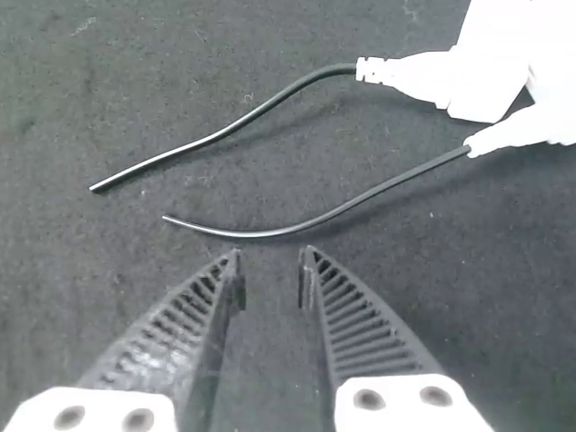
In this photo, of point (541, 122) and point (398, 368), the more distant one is point (541, 122).
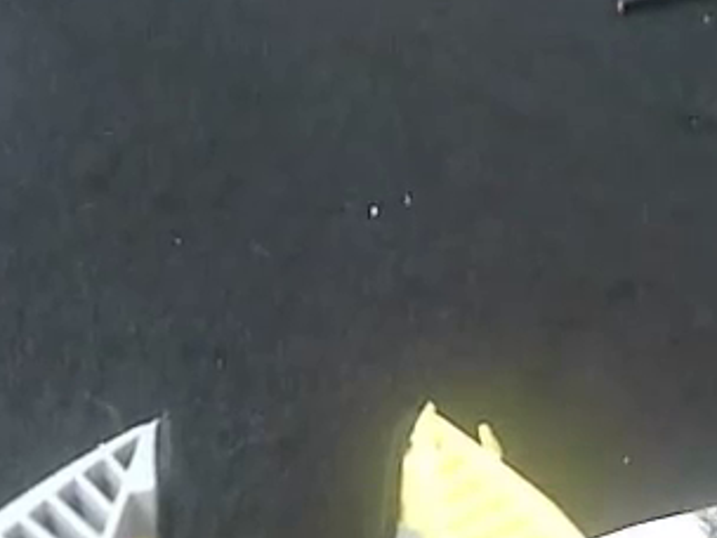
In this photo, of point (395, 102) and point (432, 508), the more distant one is point (395, 102).
